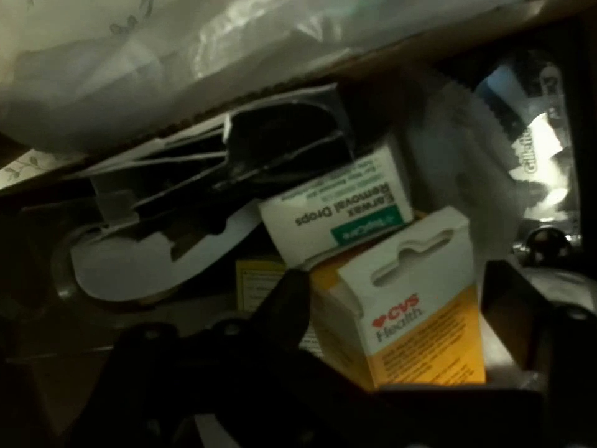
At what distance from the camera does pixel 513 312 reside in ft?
0.452

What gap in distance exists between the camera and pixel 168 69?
124 mm

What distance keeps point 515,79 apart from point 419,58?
0.175ft

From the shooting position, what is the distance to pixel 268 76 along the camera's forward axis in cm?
12.7

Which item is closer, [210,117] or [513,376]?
[210,117]

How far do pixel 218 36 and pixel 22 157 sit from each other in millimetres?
209

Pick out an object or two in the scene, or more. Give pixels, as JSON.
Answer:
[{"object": "yellow-edged carton", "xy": [258, 280]}]

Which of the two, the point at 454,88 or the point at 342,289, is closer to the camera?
the point at 342,289

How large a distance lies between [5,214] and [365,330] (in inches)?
4.97

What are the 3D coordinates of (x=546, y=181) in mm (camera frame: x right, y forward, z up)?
(109, 198, 19)

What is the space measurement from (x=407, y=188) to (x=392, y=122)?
29 millimetres

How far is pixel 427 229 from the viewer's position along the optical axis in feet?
0.438

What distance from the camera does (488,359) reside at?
7.06 inches

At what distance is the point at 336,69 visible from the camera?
12.9 cm

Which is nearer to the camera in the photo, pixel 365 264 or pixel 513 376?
pixel 365 264

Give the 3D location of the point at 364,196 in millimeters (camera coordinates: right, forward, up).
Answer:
(20, 136, 8)

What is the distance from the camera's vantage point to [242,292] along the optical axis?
205mm

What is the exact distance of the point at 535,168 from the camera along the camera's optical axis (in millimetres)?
197
